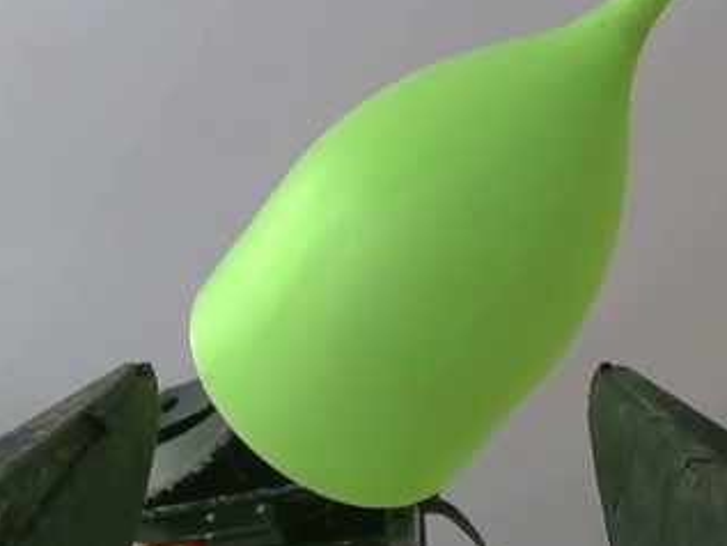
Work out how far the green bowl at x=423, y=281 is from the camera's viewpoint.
~17.9 cm

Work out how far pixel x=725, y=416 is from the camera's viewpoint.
~77.6 cm

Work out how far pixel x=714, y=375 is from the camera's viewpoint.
~76.5 cm

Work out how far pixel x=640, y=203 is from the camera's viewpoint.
~71.8 cm

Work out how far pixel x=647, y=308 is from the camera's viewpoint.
~74.6 cm

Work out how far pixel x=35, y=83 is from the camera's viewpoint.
~68.4 cm

